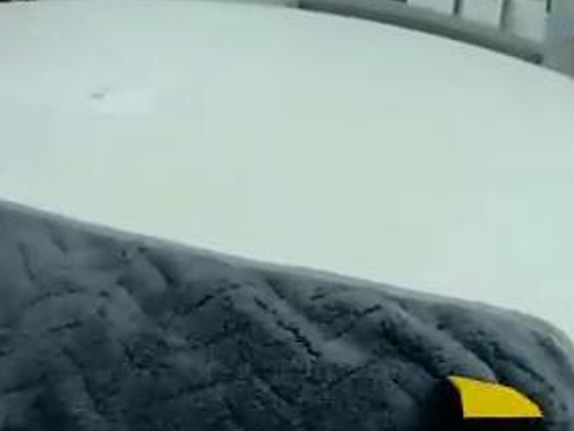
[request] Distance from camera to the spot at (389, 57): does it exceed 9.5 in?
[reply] yes
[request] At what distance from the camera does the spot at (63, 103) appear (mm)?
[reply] around 287 mm
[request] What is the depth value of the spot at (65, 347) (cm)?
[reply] around 11.8 cm
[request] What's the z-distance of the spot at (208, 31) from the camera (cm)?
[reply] around 54.4 cm
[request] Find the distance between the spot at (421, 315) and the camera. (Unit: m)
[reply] around 0.156 m
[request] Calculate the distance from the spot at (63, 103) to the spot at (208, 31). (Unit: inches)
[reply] around 12.4 in
